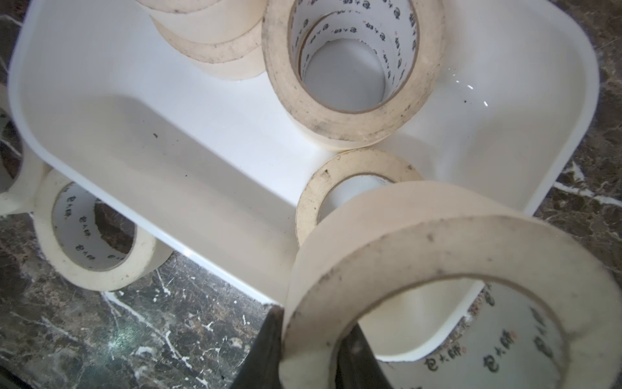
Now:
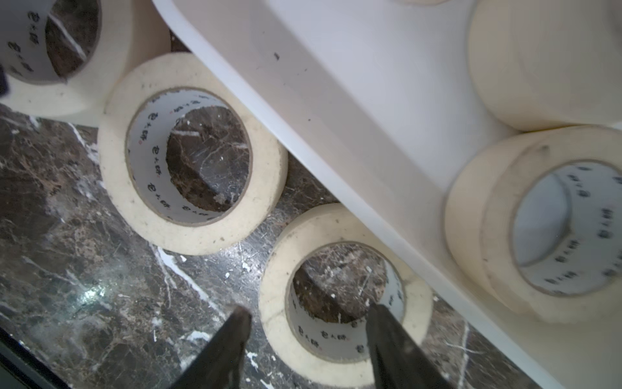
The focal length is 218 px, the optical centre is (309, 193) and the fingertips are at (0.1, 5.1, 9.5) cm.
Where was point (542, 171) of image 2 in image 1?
[328, 188]
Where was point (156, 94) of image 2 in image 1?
[66, 186]
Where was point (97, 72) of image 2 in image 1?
[25, 181]
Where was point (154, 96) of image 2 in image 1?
[64, 188]
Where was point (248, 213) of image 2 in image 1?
[140, 254]
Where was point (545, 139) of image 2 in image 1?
[325, 165]
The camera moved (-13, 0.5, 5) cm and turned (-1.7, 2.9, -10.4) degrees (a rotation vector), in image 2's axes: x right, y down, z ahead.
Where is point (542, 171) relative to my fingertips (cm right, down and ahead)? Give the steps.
In image 1: (328, 188)
Lens distortion: small
Without the rotation = (328, 188) rotated by (1.7, -2.9, 10.4) degrees = (318, 184)
Disparity in x = 318 - 542 = -224 px
Pixels from centre = 318 - 309 = 9 px
Depth = (focal length · move right - pixels from centre · move ahead) / disparity = (218 · (-13) - 9 · 5) / (-224) = (-2834 - 45) / (-224) = -2879 / (-224) = 12.9 cm
Right of the camera = (x - centre x) · depth / focal length = (542 - 309) · 12.9 / 218 = 13.8 cm
Down from the camera = (y - centre y) · depth / focal length = (171 - 193) · 12.9 / 218 = -1.3 cm
From the fingertips = (right, down, depth) - fingertips = (13.8, -1.3, 12.9) - (0.1, 5.1, 9.5) = (13.7, -6.4, 3.4) cm
Would the fingertips close on that exact spot? no
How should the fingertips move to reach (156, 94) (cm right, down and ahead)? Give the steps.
In image 1: (66, 186)
Lens distortion: small
Without the rotation = (66, 186) rotated by (1.7, -2.9, 10.4) degrees = (45, 131)
Disparity in x = 45 - 156 = -111 px
Pixels from centre = 45 - 309 = -264 px
Depth = (focal length · move right - pixels from centre · move ahead) / disparity = (218 · (-13) - (-264) · 5) / (-111) = (-2834 - (-1320)) / (-111) = -1514 / (-111) = 13.6 cm
Right of the camera ≈ -9.6 cm
Down from the camera ≈ -5.8 cm
From the fingertips = (right, down, depth) - fingertips = (-9.6, -5.8, 13.6) - (0.1, 5.1, 9.5) = (-9.7, -10.9, 4.1) cm
Would the fingertips close on that exact spot? no
